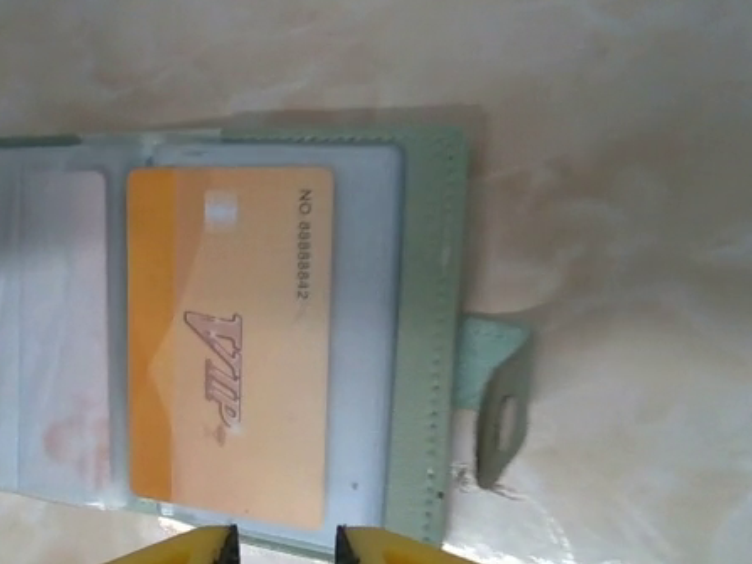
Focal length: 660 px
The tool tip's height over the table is 73 mm.
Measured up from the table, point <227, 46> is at 0 mm.
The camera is 155 mm above the table.
